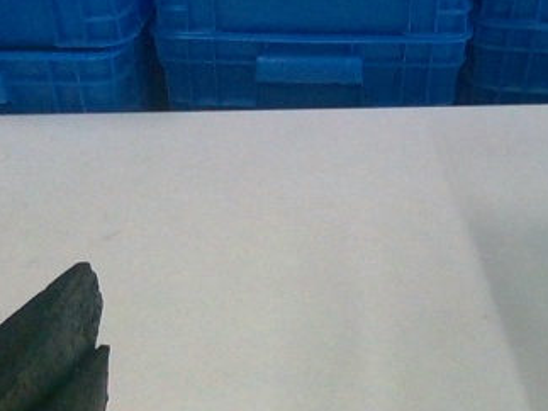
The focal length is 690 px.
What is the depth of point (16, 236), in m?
0.482
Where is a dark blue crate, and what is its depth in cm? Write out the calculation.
Location: (229, 70)
Endpoints: (164, 68), (456, 73)
Apparent size = sqrt((456 - 164)^2 + (73 - 68)^2) = 292 px
True size: about 28.7 cm
Depth = focal length * true size / apparent size = 690 * 28.7 / 292 = 67.8 cm
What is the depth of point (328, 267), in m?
0.456
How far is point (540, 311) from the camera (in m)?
0.420
